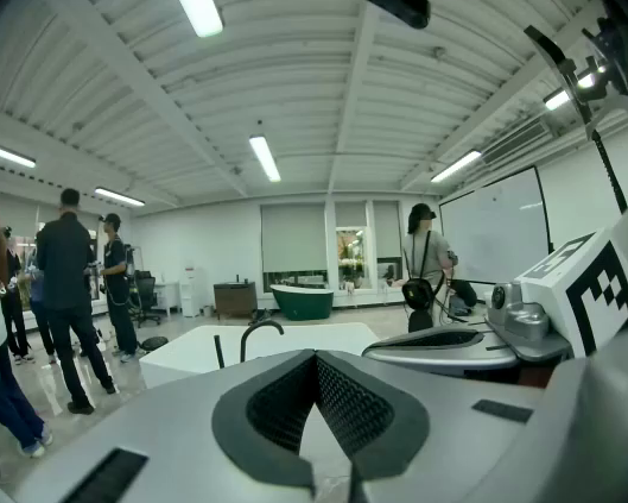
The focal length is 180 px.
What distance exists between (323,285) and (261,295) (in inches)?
55.46

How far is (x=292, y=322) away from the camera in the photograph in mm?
3119

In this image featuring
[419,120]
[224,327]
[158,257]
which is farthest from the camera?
[158,257]

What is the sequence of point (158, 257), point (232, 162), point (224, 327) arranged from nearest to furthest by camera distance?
point (224, 327)
point (232, 162)
point (158, 257)

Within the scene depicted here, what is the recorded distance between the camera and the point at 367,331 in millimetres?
1297

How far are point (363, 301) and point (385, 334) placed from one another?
144.1 centimetres

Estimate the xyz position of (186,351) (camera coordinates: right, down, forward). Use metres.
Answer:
(-0.818, 0.633, 0.910)

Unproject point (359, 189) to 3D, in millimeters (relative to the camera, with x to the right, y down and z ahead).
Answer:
(995, -1373, 3846)

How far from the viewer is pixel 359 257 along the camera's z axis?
4036 mm

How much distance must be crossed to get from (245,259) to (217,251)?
0.700 metres

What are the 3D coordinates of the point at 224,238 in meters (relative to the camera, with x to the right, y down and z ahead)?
(-2.062, -0.320, 3.920)

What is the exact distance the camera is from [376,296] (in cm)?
384.4

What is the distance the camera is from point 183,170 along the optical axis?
2655mm

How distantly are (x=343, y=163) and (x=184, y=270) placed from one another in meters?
3.908

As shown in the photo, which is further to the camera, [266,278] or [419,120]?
[266,278]

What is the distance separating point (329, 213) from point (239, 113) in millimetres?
2710

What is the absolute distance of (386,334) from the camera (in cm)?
240.2

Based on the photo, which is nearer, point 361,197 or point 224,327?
point 224,327

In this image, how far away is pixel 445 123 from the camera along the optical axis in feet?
6.098

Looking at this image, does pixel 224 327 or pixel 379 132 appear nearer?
pixel 224 327

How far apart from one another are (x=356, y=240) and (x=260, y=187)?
246.0cm

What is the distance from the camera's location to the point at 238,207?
3.989m

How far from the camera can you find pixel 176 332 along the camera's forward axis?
2.412 metres
